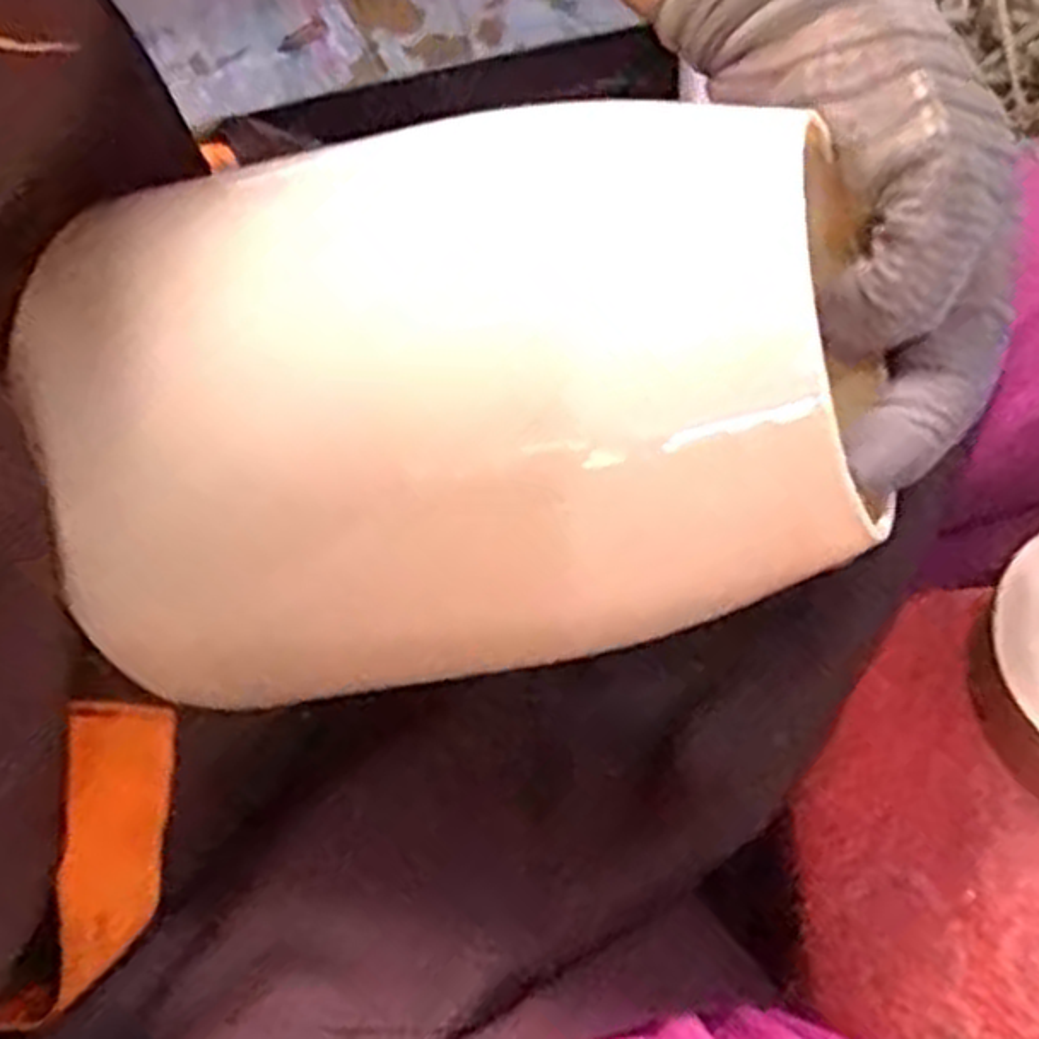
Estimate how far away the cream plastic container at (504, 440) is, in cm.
30.1
